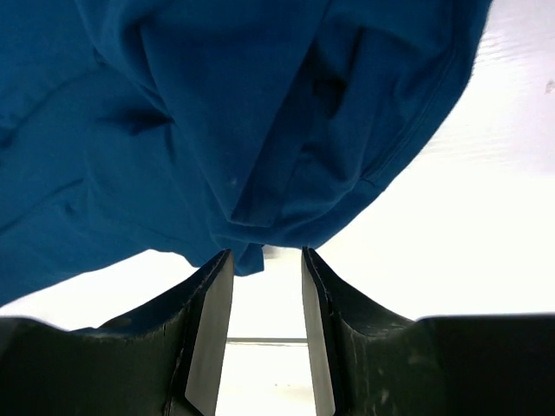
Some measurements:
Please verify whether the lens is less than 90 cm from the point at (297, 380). yes
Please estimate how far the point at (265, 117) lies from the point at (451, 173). Best guess: 13.1 cm.
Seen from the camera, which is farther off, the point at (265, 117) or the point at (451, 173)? The point at (451, 173) is further away.
